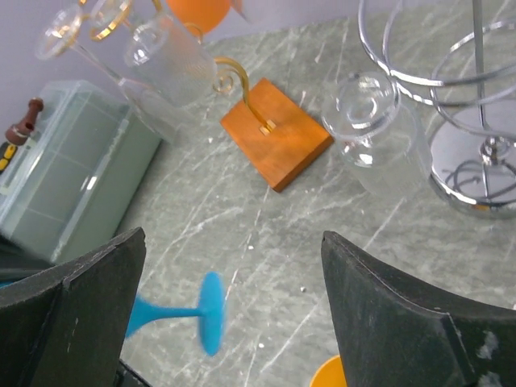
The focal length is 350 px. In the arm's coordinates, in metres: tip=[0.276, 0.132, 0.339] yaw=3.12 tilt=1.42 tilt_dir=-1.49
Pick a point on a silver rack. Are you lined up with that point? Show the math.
Silver rack: pixel (498, 189)
Spot straight below the gripper: (404, 331)
Offset right in the image ≈ 0.129 m
Offset up in the image ≈ 0.133 m
Image right, in the arm's axes = (cos(yaw), sin(yaw)) = (cos(3.12), sin(3.12)) = (-1.000, 0.022)
Image up, in the arm's axes = (-sin(yaw), cos(yaw)) = (-0.022, -1.000)
Move = offset right * image right + offset up * image up = 0.129 * (-1.000, 0.022) + 0.133 * (-0.022, -1.000) = (-0.132, -0.130) m
Target = tip + move = (0.276, 0.132) + (-0.132, -0.130) = (0.144, 0.002) m
Length of the move = sqrt((-0.132)^2 + (-0.130)^2) = 0.185 m
Lined up (within 0.02 m)? 0.185 >= 0.02, so no
